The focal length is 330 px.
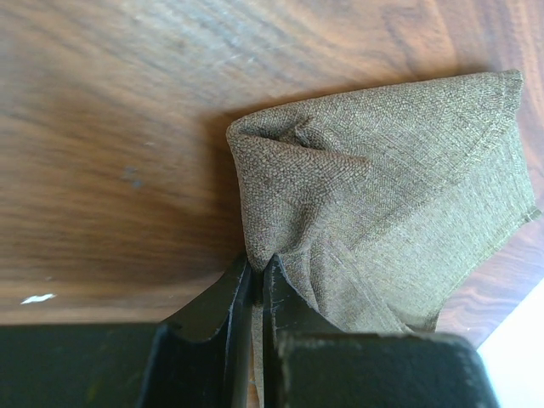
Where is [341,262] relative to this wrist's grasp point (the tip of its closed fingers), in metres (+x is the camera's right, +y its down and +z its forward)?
(0.044, 0.007, 0.040)

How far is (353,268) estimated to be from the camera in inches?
7.88

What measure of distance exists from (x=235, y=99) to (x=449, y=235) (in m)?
0.205

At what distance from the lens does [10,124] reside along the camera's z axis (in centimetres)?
8.4

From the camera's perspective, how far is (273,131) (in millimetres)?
124

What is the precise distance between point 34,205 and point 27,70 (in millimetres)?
38

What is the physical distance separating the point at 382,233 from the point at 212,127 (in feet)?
0.417

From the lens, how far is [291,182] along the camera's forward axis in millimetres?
124

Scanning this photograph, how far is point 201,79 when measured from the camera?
101 millimetres

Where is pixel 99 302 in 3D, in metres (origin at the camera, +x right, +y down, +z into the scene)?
(-0.068, 0.037, 0.126)

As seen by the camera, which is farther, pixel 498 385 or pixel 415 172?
pixel 498 385

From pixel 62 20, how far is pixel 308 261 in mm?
131

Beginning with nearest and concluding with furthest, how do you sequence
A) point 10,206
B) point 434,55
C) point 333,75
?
point 10,206 < point 333,75 < point 434,55

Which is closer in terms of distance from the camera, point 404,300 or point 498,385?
point 404,300

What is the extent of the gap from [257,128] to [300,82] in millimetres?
23

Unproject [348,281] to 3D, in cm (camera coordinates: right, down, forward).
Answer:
(4.3, 4.6, 20.4)

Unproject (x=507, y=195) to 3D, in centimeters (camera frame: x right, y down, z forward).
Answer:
(18.3, -0.9, 26.0)

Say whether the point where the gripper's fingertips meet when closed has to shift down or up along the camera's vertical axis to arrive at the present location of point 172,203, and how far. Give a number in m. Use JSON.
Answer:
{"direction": "up", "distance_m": 0.026}

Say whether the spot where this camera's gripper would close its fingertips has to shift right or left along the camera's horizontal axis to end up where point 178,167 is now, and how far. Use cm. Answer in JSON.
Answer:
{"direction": "left", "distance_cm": 2.5}

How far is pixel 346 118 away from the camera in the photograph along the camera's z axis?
135 millimetres

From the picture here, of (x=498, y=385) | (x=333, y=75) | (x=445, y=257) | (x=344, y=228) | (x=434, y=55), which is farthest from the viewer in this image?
(x=498, y=385)

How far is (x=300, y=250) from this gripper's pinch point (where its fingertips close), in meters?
0.020

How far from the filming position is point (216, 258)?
5.66 inches

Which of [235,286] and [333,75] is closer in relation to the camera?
[235,286]

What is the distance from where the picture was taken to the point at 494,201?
0.253 meters

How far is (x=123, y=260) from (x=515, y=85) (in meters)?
0.209

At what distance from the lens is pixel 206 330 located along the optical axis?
0.070m
